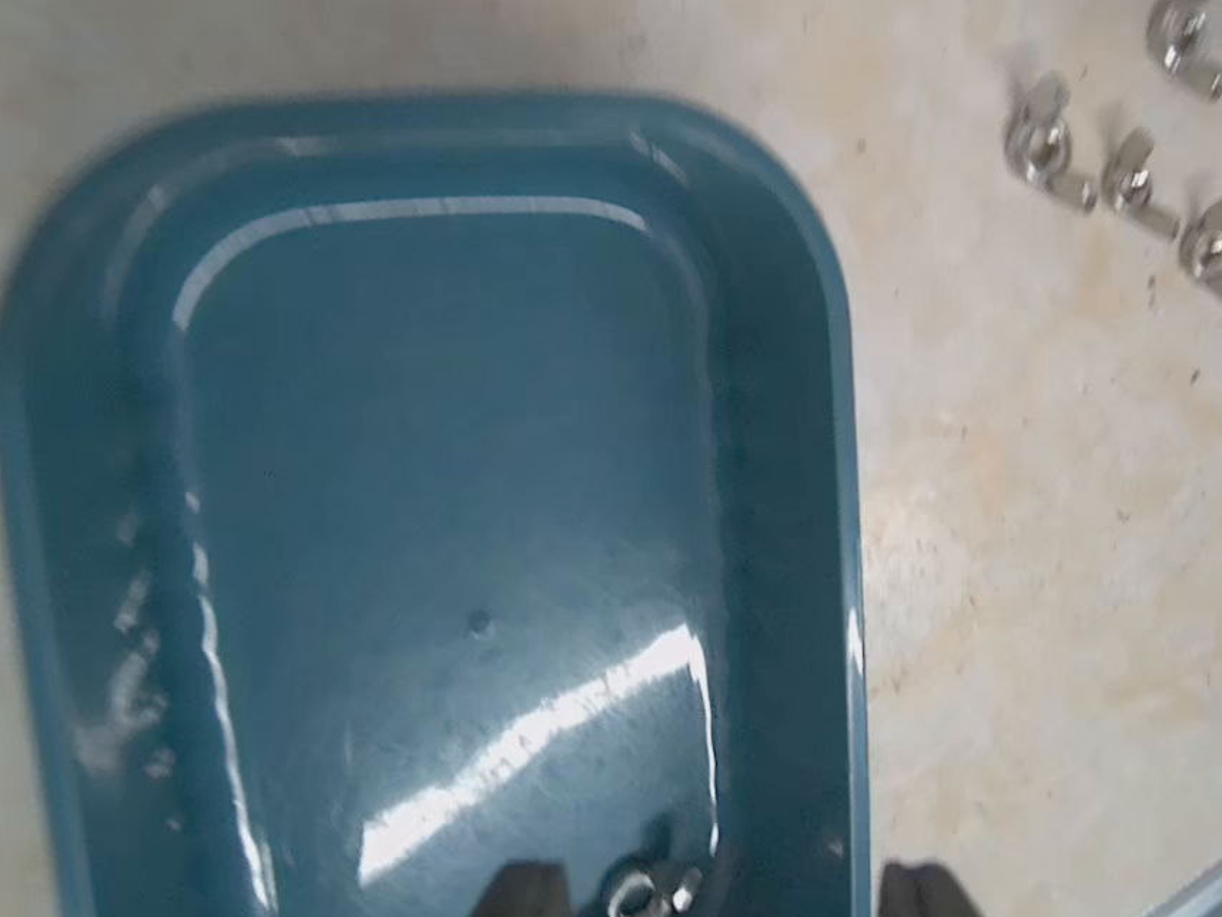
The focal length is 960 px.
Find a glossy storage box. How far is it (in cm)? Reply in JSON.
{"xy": [421, 372], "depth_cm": 24.2}
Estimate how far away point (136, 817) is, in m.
0.20
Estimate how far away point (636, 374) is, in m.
0.26
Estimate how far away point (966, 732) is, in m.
0.31
